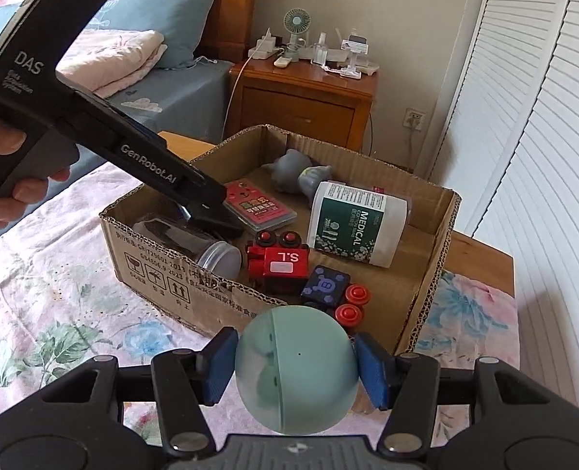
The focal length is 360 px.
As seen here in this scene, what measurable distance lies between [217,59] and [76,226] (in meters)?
1.083

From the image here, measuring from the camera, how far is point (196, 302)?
0.830ft

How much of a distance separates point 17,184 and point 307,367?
0.173 metres

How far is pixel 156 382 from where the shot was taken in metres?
0.077

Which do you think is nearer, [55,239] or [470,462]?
[470,462]

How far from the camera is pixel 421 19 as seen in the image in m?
1.166

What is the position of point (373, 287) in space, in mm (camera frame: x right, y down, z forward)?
(76, 47, 319)

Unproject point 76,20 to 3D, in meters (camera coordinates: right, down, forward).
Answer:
(-0.094, -0.097, 0.119)

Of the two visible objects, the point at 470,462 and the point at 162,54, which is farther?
the point at 162,54

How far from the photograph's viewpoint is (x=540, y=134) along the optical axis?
518 mm

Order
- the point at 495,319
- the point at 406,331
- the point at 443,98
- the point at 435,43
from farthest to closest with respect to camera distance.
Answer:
the point at 443,98 > the point at 435,43 > the point at 495,319 > the point at 406,331

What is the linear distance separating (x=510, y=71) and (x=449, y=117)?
0.595m

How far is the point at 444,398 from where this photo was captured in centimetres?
8.4

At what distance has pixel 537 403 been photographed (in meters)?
0.062

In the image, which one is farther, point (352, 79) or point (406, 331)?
point (352, 79)

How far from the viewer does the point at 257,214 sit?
360mm

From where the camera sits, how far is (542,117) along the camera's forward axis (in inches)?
20.11

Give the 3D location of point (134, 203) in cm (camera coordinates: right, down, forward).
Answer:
(-13.4, -2.9, 29.3)

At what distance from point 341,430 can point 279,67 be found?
114.9 centimetres

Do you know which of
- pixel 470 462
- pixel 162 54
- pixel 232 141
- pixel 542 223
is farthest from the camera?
pixel 162 54

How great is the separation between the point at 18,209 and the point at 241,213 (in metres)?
0.223

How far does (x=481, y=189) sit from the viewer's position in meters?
0.827

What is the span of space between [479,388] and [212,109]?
115.6 centimetres
